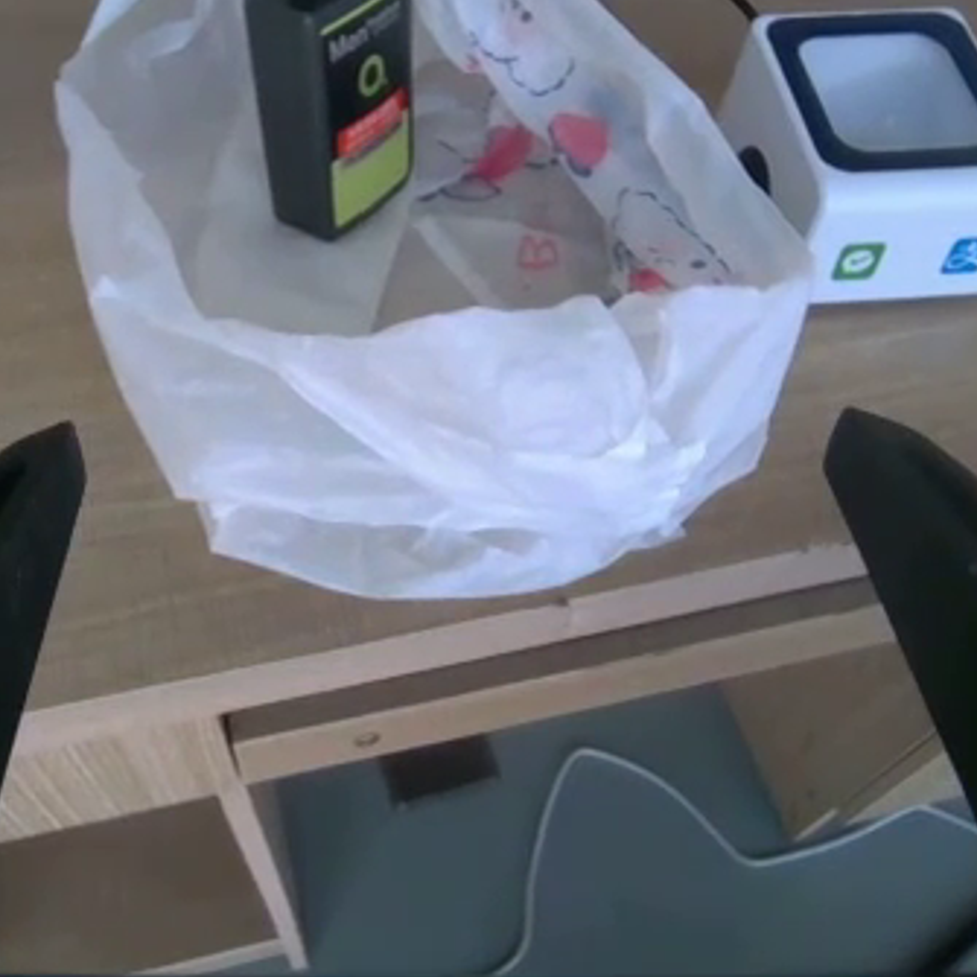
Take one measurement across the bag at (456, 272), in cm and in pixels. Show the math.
Actual size ≈ 21.4 cm
Opposite edges: (83, 272), (806, 272)
Size in pixels = 806 − 83 = 723 px
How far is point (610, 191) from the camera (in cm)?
36.2
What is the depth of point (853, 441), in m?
0.123
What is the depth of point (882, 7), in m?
0.543
